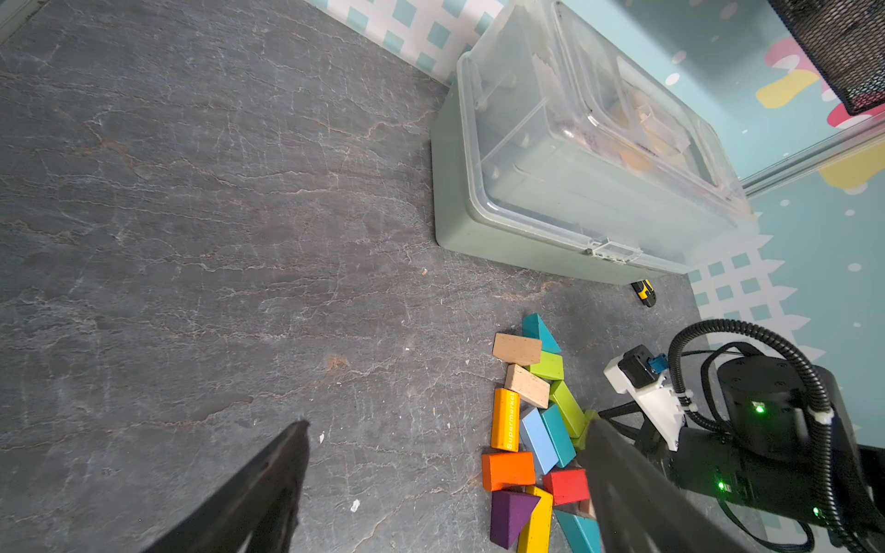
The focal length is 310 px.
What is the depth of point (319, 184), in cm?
34.8
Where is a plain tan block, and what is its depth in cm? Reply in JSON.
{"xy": [517, 350], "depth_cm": 38.3}
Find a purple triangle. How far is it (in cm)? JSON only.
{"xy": [511, 503], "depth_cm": 30.1}
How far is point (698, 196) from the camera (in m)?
0.347
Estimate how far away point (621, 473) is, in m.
0.077
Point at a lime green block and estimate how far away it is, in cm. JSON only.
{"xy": [560, 394], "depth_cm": 40.0}
